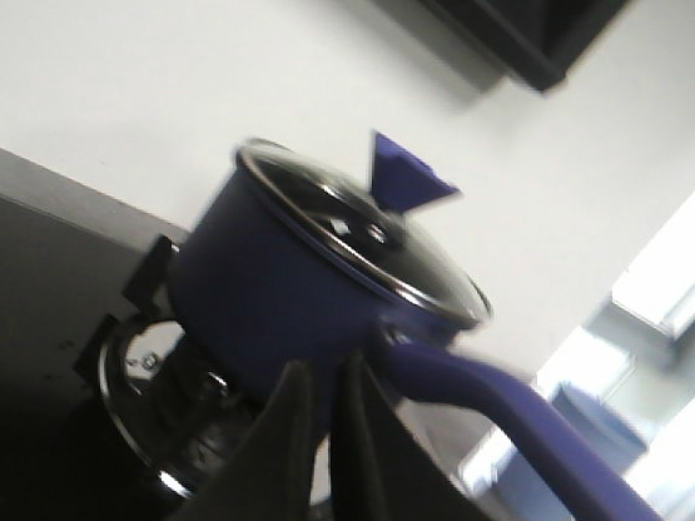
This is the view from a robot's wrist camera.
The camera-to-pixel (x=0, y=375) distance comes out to twelve inches.
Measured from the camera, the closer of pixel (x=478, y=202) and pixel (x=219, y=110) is pixel (x=219, y=110).
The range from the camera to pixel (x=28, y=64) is nineteen inches.
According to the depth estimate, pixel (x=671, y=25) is twenty-seven inches from the camera.
